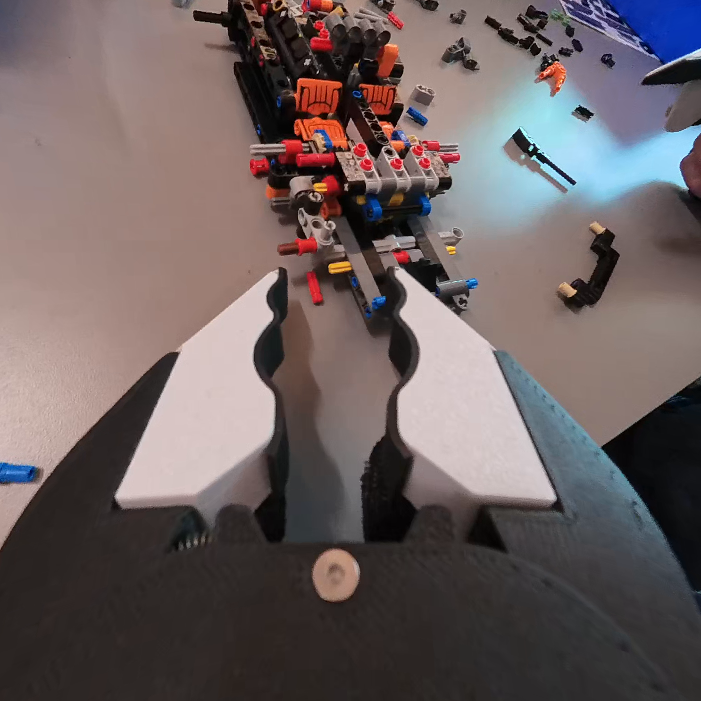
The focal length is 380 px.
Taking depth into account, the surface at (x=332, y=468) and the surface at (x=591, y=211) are 268 millimetres apart.
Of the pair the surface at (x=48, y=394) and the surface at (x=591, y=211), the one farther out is the surface at (x=591, y=211).
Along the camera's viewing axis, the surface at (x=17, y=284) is 131 millimetres out.
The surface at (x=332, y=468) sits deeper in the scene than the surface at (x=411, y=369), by 58 millimetres.
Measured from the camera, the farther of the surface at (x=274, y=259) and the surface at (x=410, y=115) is the surface at (x=410, y=115).
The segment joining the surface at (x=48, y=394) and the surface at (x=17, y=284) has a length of 44 millimetres.
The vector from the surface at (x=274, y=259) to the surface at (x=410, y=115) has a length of 157 millimetres.
